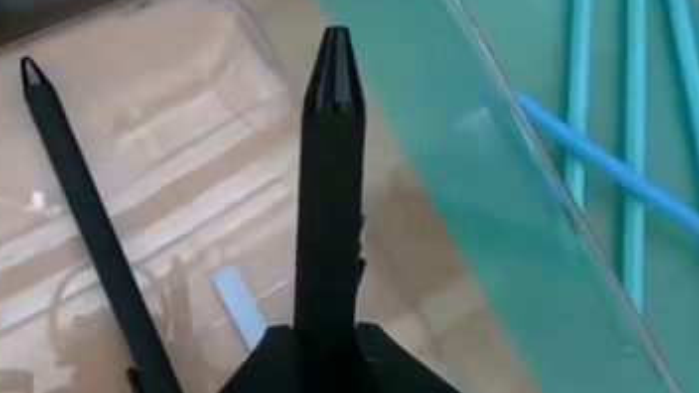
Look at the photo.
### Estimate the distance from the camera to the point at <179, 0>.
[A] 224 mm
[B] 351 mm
A

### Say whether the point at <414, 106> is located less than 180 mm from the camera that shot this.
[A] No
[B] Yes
A

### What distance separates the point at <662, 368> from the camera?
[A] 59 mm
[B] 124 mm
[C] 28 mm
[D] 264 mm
D

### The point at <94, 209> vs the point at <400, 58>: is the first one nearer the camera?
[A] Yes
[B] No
A

